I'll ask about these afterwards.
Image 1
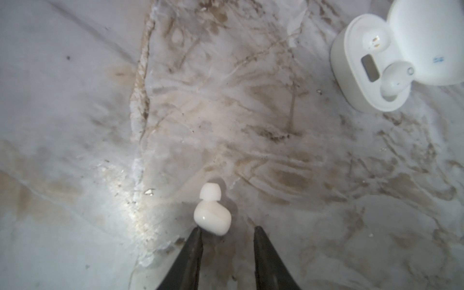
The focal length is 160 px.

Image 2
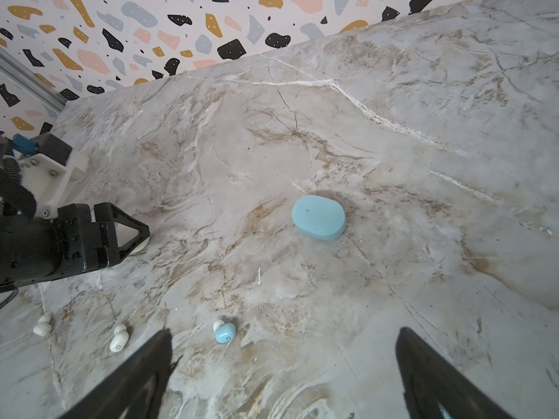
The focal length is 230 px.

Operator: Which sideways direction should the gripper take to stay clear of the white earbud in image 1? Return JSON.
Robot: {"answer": "left"}
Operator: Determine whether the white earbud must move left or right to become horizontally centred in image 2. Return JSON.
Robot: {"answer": "right"}
